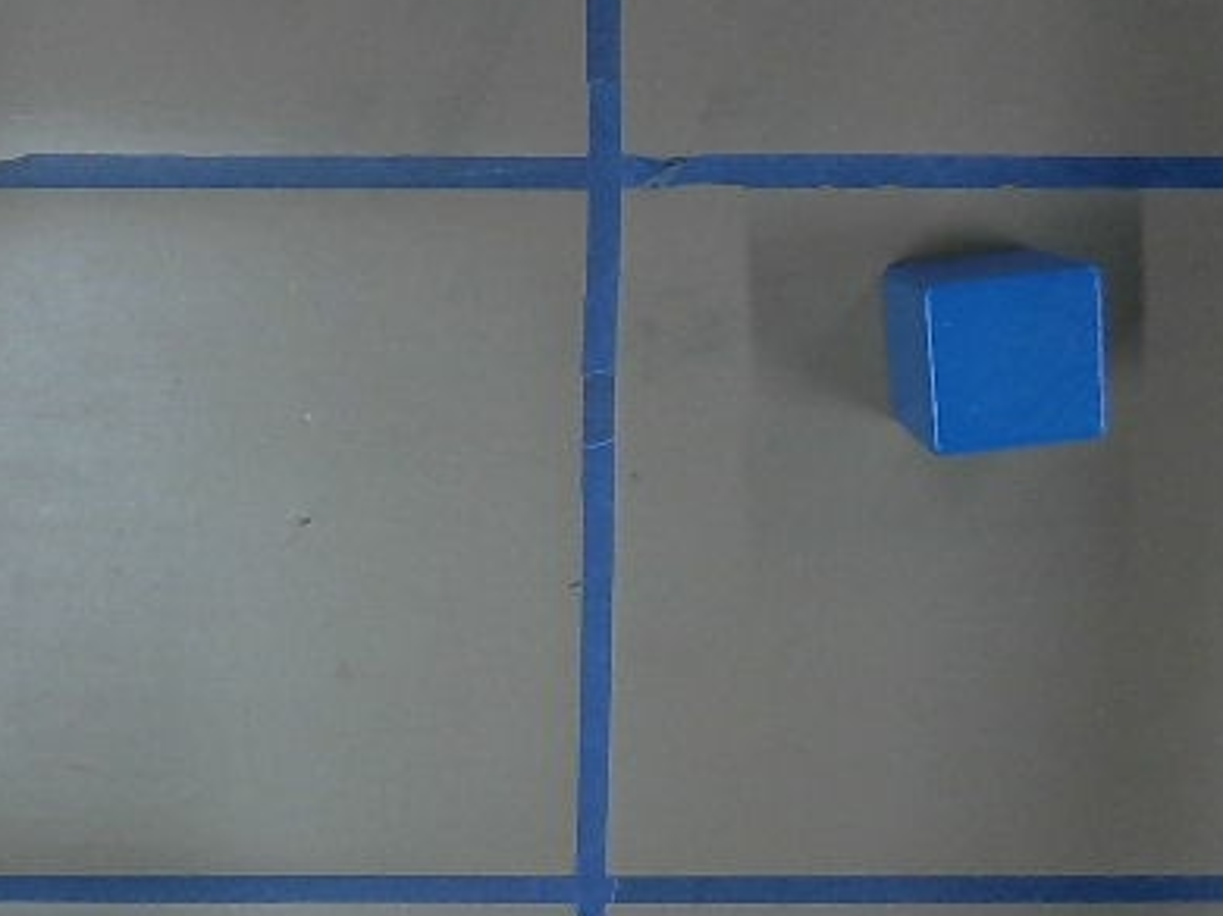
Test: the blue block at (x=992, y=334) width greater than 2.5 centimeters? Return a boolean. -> true
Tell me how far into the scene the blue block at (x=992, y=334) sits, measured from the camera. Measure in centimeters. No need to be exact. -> Estimated at 41 centimeters.
